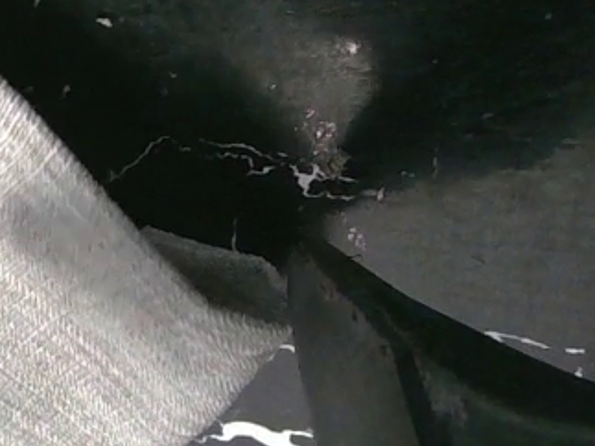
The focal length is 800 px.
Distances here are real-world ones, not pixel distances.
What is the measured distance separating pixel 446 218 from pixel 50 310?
75 millimetres

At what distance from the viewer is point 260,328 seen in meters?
0.153

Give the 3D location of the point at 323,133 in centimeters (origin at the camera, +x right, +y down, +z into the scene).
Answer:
(0.4, -1.6, 14.4)

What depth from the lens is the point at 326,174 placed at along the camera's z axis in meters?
0.150

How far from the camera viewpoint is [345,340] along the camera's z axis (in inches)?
4.49

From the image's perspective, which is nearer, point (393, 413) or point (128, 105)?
point (393, 413)

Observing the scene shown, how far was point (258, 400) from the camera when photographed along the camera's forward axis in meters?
0.203

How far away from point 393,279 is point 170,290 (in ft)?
0.149

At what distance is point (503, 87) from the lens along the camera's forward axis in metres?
0.131

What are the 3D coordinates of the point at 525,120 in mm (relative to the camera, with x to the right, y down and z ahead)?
(35, -17, 134)

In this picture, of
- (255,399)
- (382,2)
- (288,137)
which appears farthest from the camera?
(255,399)

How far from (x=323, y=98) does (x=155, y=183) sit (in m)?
0.043

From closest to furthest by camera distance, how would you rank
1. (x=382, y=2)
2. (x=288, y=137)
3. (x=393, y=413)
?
(x=393, y=413) → (x=382, y=2) → (x=288, y=137)

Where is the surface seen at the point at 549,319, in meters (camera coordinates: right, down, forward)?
(0.045, 0.017, 0.161)

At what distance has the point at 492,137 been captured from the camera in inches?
5.39

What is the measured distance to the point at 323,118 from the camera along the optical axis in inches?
5.60

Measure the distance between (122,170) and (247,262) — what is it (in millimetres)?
32

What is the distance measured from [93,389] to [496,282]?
7.9 centimetres

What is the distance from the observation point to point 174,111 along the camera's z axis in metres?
0.149

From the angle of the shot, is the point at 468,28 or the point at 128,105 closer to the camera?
the point at 468,28

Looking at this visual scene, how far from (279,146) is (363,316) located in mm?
51

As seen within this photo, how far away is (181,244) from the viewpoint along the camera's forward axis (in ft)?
0.515

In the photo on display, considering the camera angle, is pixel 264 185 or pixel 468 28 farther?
pixel 264 185
